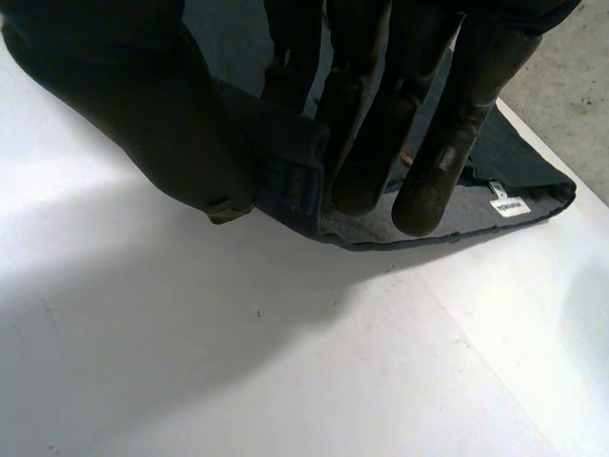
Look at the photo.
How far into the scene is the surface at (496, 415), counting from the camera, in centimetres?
Around 17.0 centimetres.

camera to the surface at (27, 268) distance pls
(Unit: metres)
0.108 metres from the camera.

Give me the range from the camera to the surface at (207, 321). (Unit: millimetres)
Estimated at 125 millimetres.

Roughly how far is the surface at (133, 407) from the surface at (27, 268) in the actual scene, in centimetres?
Around 5.1 centimetres.

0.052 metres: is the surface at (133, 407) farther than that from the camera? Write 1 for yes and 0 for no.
1

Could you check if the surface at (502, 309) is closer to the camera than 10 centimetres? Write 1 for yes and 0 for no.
0

